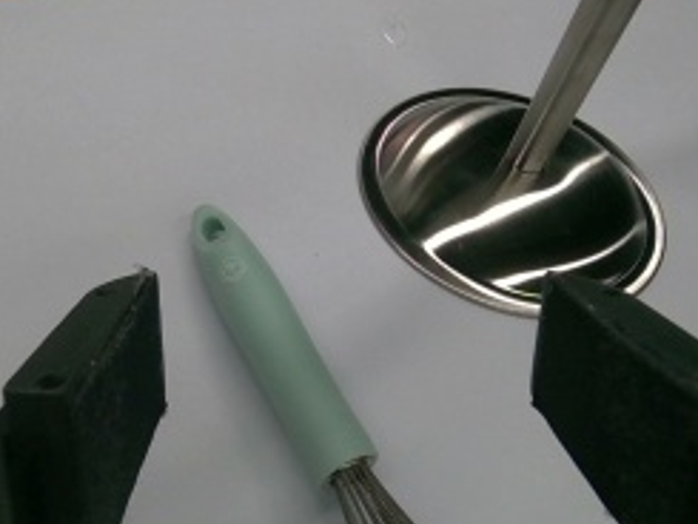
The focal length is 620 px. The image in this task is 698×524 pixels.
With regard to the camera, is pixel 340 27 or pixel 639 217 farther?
pixel 340 27

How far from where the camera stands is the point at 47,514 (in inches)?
2.62

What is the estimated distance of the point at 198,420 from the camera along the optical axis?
211 mm

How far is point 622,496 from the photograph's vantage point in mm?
83

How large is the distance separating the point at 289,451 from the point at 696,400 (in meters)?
0.160

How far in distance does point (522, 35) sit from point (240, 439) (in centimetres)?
30.8

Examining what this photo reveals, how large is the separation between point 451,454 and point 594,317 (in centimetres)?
14.6

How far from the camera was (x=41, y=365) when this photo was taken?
2.76 inches

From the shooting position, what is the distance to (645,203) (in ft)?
1.037

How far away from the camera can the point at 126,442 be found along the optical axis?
7.9 centimetres

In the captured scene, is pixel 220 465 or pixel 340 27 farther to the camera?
pixel 340 27

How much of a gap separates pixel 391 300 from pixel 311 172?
77mm

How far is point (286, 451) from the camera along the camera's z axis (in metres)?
0.211

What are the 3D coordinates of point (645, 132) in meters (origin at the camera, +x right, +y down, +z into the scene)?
(0.160, -0.070, 0.355)

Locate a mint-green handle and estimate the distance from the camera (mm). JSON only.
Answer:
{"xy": [277, 351], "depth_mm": 208}

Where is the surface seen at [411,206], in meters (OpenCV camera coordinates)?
(0.027, -0.025, 0.285)

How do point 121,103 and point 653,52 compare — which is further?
point 653,52

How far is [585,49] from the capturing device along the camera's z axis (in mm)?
251
